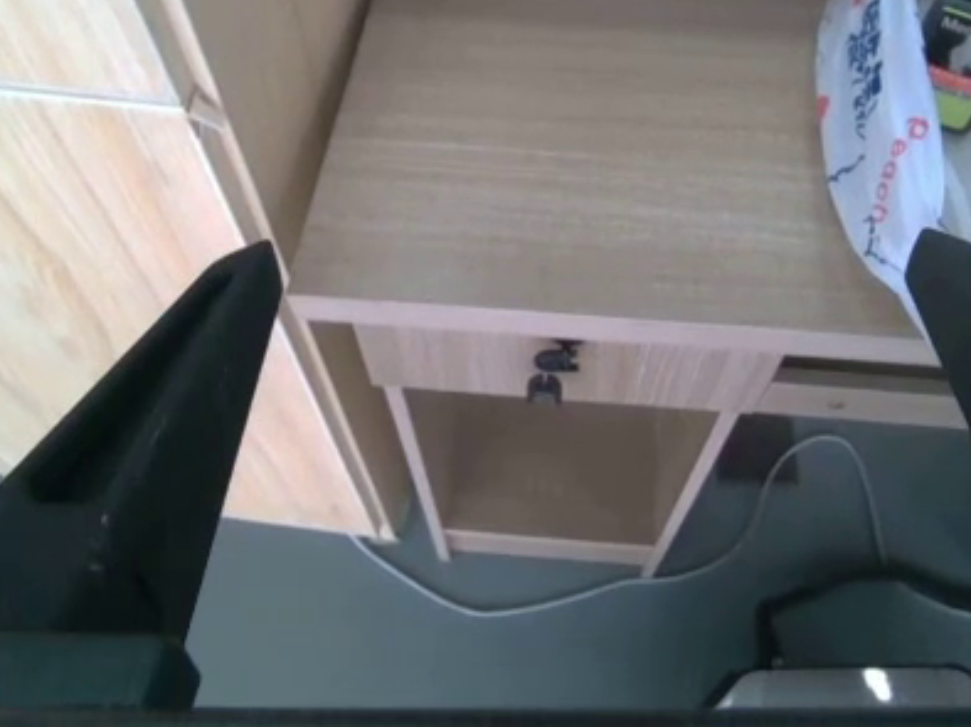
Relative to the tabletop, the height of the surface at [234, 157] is 5.4 cm.
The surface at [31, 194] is 1.6 cm above the tabletop.
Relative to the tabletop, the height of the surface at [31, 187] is 2.2 cm.
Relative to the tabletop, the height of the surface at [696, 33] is 0.0 cm.
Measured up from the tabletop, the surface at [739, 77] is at 0.0 cm.
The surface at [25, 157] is 5.2 cm above the tabletop.
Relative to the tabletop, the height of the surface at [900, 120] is 8.7 cm.
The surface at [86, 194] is 2.2 cm above the tabletop.
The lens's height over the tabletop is 41.3 cm.
